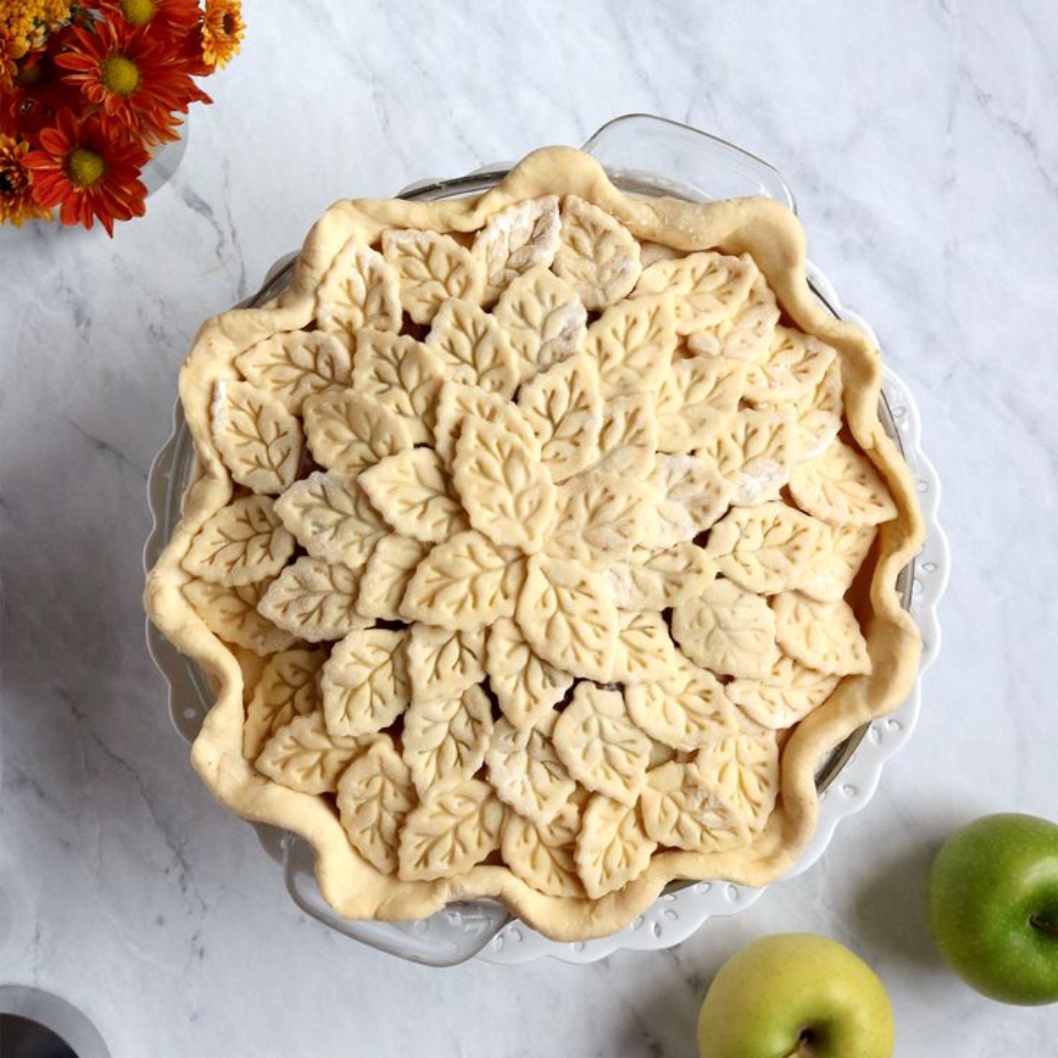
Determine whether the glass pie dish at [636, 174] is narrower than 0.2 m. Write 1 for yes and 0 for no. 0
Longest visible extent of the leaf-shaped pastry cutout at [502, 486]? About 0.047 m
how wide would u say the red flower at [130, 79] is About 0.048 m
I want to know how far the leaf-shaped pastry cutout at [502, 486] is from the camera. About 0.591 m
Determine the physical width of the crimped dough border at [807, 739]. About 0.275 m
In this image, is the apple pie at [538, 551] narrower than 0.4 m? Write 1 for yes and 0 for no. 1
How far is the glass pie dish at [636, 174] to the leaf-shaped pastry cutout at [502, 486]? About 0.147 m
